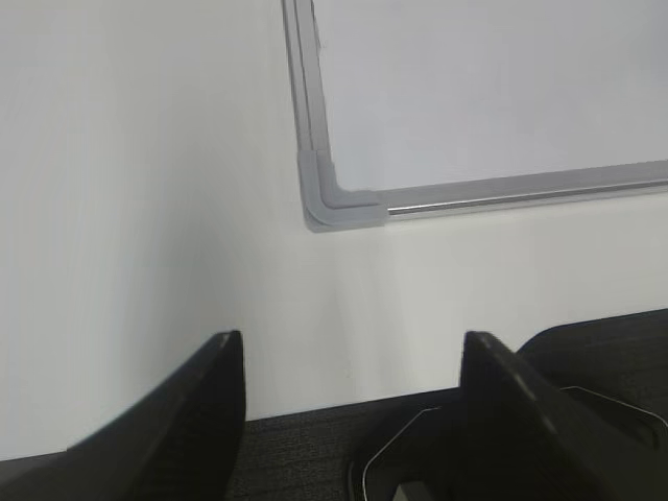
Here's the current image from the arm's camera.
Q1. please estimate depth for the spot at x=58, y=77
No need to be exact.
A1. approximately 325 millimeters

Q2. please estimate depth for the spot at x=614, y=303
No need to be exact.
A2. approximately 298 millimeters

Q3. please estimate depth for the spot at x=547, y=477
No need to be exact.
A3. approximately 74 millimeters

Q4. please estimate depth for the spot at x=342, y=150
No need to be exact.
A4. approximately 315 millimeters

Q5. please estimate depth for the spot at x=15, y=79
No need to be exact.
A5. approximately 324 millimeters

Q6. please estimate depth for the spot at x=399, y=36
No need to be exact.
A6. approximately 332 millimeters

